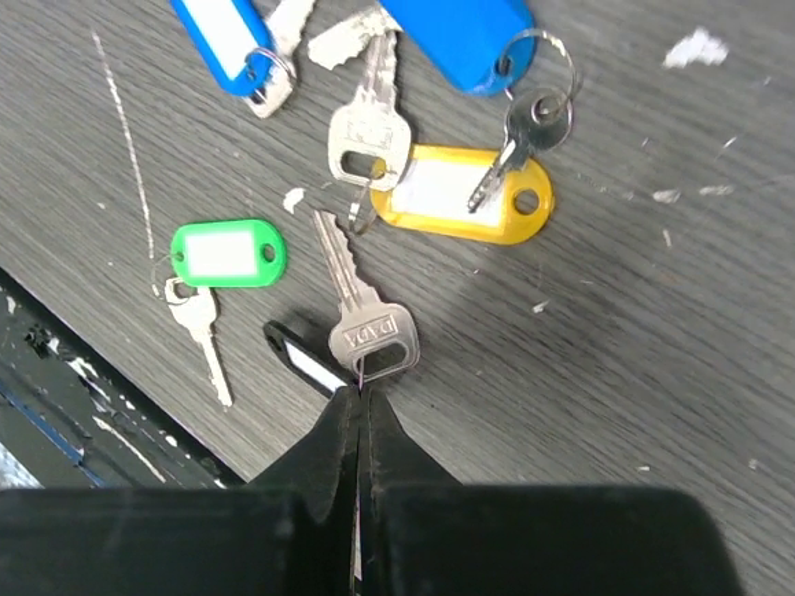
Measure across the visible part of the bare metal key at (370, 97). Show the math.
Real size: about 3.5 cm
Opposite edges: (370, 43), (370, 186)
Size in pixels = 186 - 43 = 143 px
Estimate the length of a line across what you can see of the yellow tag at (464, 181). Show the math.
Real size: about 2.2 cm
Opposite edges: (456, 237), (470, 148)
Size in pixels = sqrt((470 - 456)^2 + (237 - 148)^2) = 90 px
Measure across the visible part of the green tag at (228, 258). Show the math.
Real size: about 2.2 cm
Opposite edges: (228, 220), (228, 286)
Size in pixels = 286 - 220 = 66 px
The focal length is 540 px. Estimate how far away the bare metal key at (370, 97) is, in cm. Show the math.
Distance = focal length * real size / size in pixels = 540 * 3.5 / 143 = 13.2 cm
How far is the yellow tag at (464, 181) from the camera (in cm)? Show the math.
Distance = focal length * real size / size in pixels = 540 * 2.2 / 90 = 13.2 cm
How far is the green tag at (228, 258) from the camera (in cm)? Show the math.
Distance = focal length * real size / size in pixels = 540 * 2.2 / 66 = 18.0 cm
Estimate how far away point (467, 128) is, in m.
0.131
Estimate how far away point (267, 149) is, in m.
0.162
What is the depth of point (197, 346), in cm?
20.5
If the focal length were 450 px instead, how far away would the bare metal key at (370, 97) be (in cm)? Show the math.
Distance = focal length * real size / size in pixels = 450 * 3.5 / 143 = 11.0 cm
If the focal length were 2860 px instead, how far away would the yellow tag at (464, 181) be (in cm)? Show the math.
Distance = focal length * real size / size in pixels = 2860 * 2.2 / 90 = 69.9 cm
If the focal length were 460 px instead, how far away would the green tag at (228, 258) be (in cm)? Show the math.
Distance = focal length * real size / size in pixels = 460 * 2.2 / 66 = 15.3 cm
